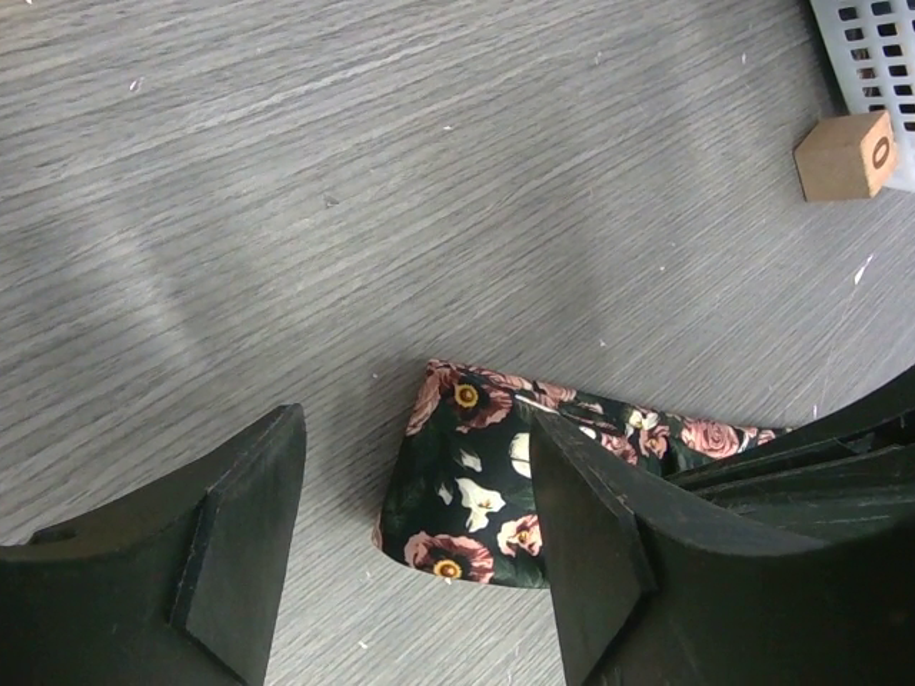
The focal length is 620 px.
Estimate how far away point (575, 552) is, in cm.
10.2
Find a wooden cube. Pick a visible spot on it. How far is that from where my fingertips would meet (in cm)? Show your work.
Where the fingertips would meet: pixel (411, 420), depth ≈ 14.9 cm
Wooden cube: pixel (847, 149), depth ≈ 27.8 cm
Ahead = object depth - fingertip depth = 27.8 - 14.9 = 12.9 cm
Right of the fingertips ≈ 19.5 cm
Down from the fingertips ≈ -10.7 cm
Straight-line distance = √(ahead² + right² + down²) = √(12.9² + 19.5² + (-10.7)²) = 25.7 cm
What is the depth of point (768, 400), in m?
0.312
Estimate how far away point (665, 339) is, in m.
0.259
